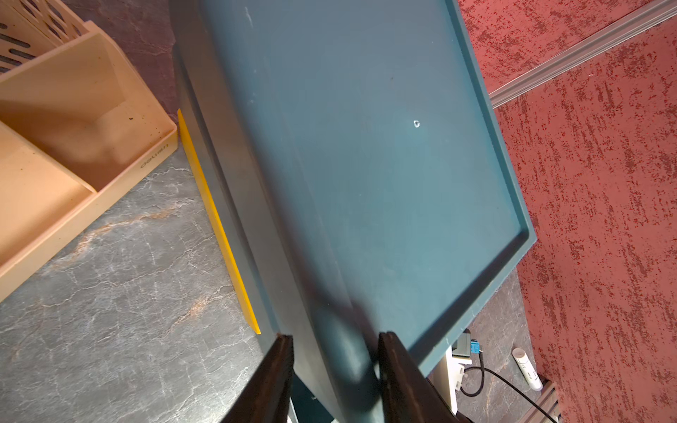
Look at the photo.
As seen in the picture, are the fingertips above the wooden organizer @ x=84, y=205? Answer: nope
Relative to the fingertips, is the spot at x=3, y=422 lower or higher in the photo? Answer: lower
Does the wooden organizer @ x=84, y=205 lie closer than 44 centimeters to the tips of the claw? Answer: yep
